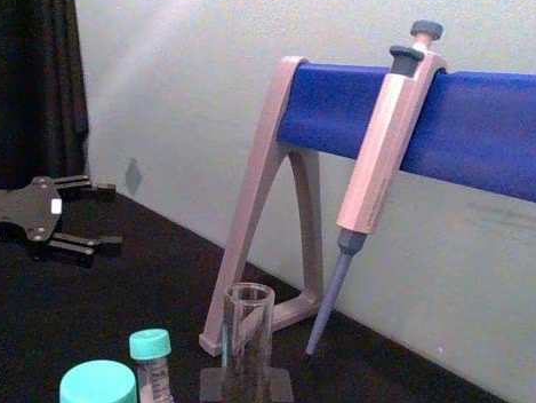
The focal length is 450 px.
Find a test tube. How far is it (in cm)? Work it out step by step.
Position in the image: (250, 373)
Edge pixels: (224, 377), (268, 378)
Size in the image = √((268 − 224)² + (378 − 377)²) = 44 px
Real size ≈ 1.4 cm
Distance from the camera = focal length × real size / size in the image = 450 × 1.4 / 44 = 14.3 cm
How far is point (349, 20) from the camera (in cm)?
45.4
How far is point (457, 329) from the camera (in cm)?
42.7
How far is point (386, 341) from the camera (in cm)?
47.4
